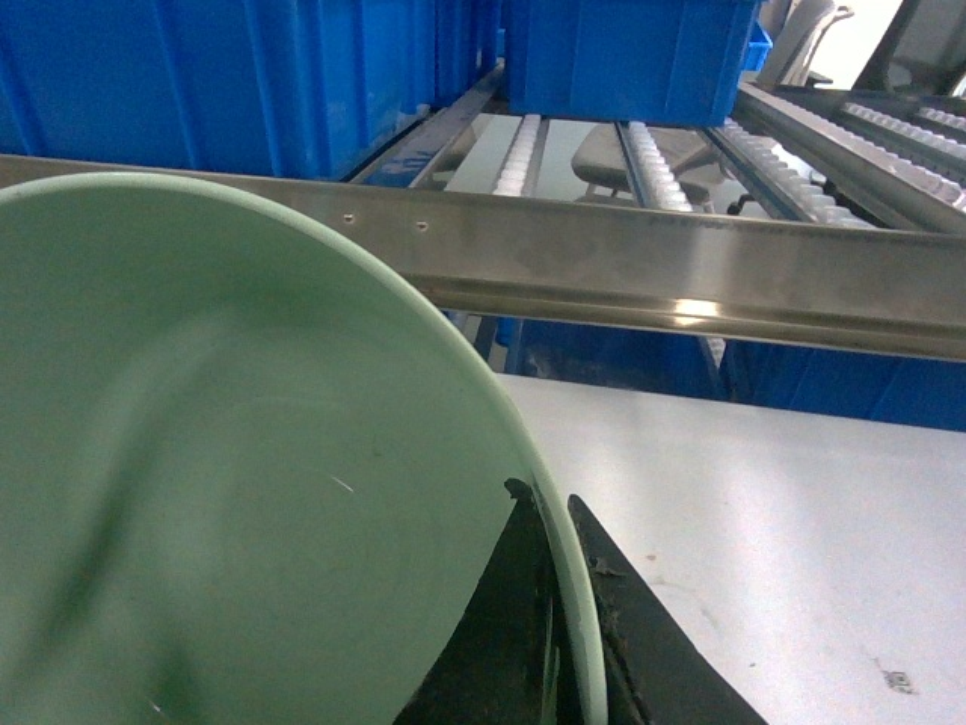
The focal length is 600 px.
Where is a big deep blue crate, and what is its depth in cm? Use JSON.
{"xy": [658, 61], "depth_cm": 82.9}
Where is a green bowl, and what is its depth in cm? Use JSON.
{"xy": [260, 453], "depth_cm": 11.6}
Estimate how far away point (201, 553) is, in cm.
12.0
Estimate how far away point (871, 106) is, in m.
1.22
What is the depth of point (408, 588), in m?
0.11
